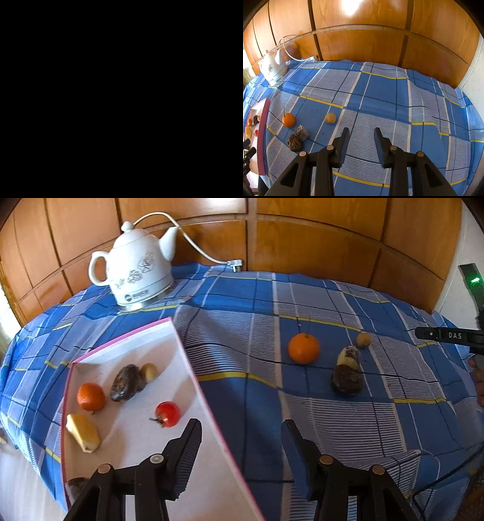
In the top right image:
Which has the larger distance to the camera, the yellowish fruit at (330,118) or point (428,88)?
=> Point (428,88).
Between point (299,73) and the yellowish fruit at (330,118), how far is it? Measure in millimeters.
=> 311 millimeters.
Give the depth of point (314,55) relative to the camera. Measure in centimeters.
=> 39.2 centimeters.
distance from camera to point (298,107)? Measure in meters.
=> 0.238 meters.
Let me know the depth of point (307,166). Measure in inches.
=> 2.2 inches.
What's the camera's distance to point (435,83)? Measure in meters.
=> 0.294 meters.
